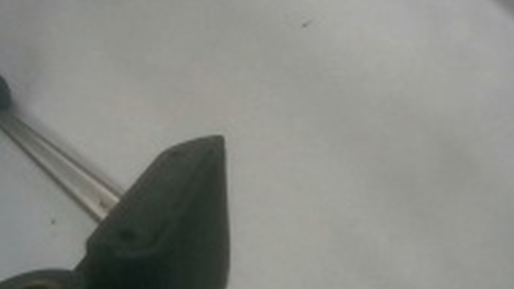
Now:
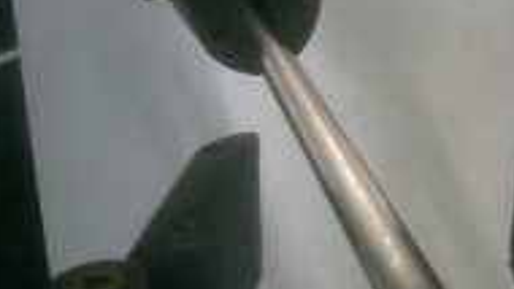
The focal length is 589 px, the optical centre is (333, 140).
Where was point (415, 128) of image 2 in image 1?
[93, 81]
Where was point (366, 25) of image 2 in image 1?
[44, 25]
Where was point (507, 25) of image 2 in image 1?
out of view
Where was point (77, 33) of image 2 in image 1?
out of view
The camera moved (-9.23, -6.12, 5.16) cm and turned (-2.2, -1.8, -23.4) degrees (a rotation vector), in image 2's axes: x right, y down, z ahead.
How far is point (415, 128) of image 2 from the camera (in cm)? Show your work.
In image 1: (93, 81)
Lens distortion: small
Without the rotation = (93, 81) rotated by (2.2, 1.8, 23.4) degrees = (159, -27)
Shift in x = 159 − 415 = -256 px
Pixels from centre = 159 − 333 = -174 px
Depth = (focal length × move right − pixels from centre × move ahead) ÷ shift = (589 × (-9.23) − (-174) × 5.16) ÷ (-256) = (-5436.47 − (-897.84)) ÷ (-256) = -4538.63 ÷ (-256) = 17.7 cm
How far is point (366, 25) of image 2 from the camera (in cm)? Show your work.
In image 1: (44, 25)
Lens distortion: small
Without the rotation = (44, 25) rotated by (2.2, 1.8, 23.4) degrees = (136, -98)
Shift in x = 136 − 366 = -230 px
Pixels from centre = 136 − 333 = -197 px
Depth = (focal length × move right − pixels from centre × move ahead) ÷ shift = (589 × (-9.23) − (-197) × 5.16) ÷ (-230) = (-5436.47 − (-1016.52)) ÷ (-230) = -4419.95 ÷ (-230) = 19.2 cm
